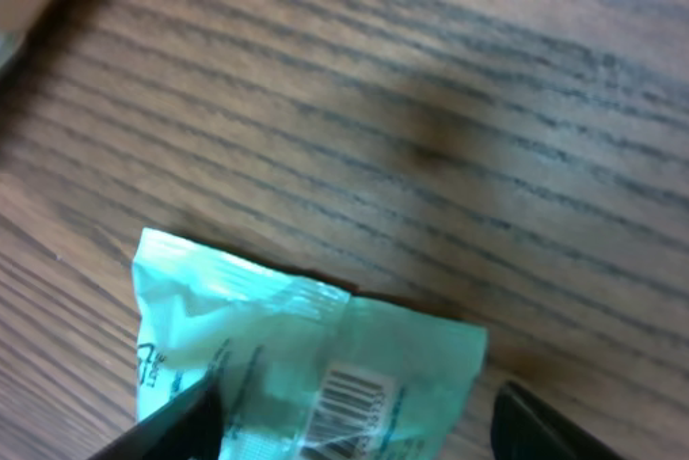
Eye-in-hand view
**Question:** How much up-down offset separates the teal packet at (346, 372) from the TCP's approach line in the tool frame?
**Answer:** Up by 0.4 cm

**Question:** sideways offset the teal packet at (346, 372) vs gripper
**Answer:** Left by 0.2 cm

**Question:** Say the move that gets the fingers lined up with the barcode at (346, 422).
**Answer:** Left by 0.2 cm, down by 0.4 cm

**Question:** The teal packet at (346, 372): how far in front of the fingers, along the direction the hand points?
**Answer:** About 0.6 cm

